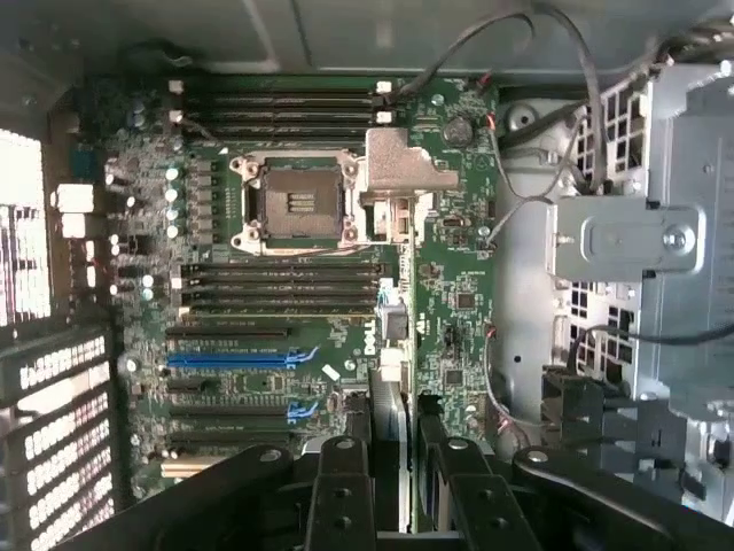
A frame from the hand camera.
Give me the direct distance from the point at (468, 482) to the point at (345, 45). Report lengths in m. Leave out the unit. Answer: 0.270
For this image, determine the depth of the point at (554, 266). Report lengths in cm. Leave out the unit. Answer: 26.0
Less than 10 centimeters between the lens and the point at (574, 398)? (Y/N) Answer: N
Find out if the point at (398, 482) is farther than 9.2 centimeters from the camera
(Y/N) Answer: Y
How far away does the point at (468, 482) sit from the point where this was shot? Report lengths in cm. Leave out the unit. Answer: 8.9
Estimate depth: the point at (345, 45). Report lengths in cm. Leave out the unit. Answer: 28.1
